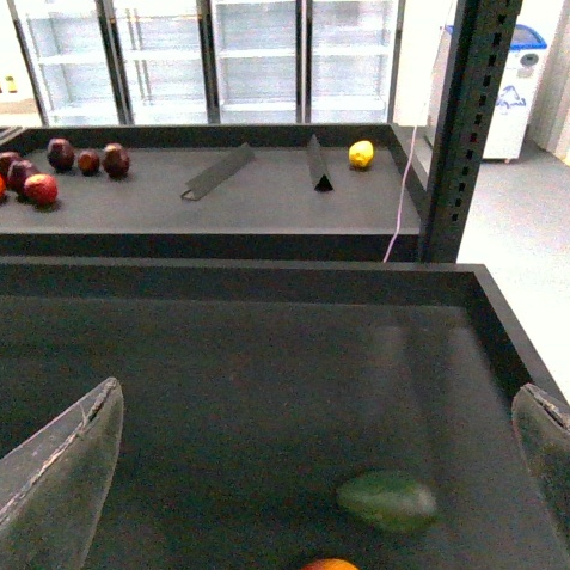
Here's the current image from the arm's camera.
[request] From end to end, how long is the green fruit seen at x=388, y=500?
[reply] 8.5cm
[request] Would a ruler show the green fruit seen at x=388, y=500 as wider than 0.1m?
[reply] No
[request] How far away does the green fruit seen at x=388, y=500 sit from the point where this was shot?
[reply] 45.8cm
